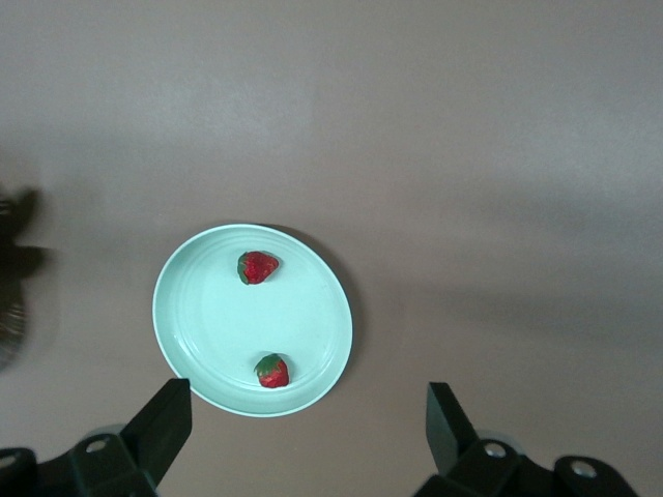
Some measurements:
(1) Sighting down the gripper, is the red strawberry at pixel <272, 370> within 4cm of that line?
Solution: no
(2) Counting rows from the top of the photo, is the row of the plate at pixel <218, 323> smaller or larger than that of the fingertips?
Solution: smaller
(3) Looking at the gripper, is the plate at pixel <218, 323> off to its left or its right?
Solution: left
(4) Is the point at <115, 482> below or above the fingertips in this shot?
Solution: below
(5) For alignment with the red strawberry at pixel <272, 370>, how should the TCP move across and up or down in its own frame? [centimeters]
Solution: 5.1cm left, 7.3cm down
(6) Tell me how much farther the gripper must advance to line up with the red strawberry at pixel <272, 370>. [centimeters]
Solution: about 22.3cm
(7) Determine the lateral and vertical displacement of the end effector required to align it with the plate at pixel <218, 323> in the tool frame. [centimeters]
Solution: 11.1cm left, 3.3cm down
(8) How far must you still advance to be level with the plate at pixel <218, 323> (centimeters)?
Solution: about 24.8cm
